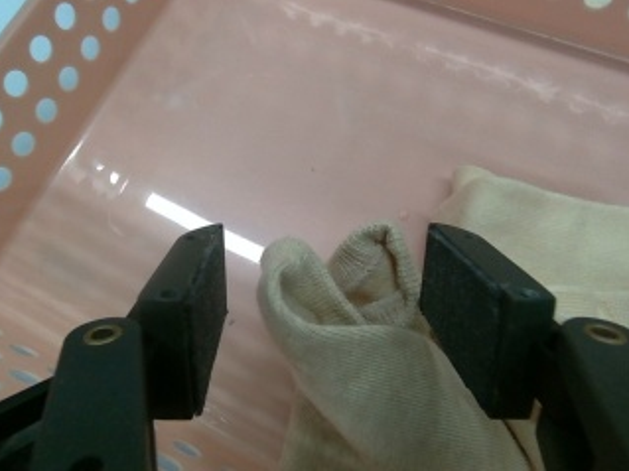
> Which sits further from the lens, the basket floor near (318,117) or pixel (405,276)?
the basket floor near (318,117)
> Tell me the distance from the viewpoint to pixel (245,278). I need it in mm.
around 154 mm
> how far away is pixel (133,341) from the camera in this shot
I need it in mm.
around 65 mm
> Let me know the depth of pixel (407,79). I need it in mm.
around 174 mm
> dist the basket floor near (318,117) to pixel (245,278)? I need it in mm.
around 70 mm
